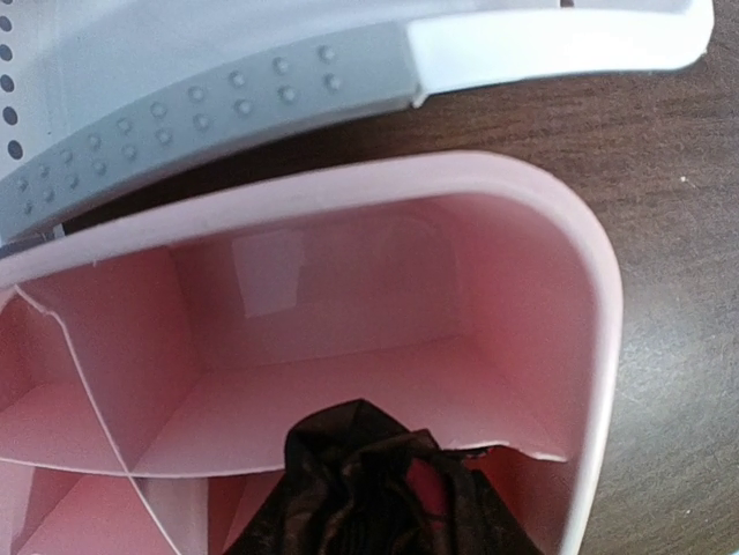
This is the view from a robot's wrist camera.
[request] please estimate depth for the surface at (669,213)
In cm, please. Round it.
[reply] I'd estimate 14 centimeters.
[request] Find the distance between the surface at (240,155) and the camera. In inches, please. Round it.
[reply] Roughly 5 inches.
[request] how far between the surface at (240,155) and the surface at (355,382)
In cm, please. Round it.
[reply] It comes to 9 centimeters.
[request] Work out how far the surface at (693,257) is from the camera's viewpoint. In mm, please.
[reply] About 145 millimeters from the camera.
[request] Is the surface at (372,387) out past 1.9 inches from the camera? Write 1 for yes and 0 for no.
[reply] 1
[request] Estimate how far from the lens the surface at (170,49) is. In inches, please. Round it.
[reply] It's roughly 4 inches from the lens.
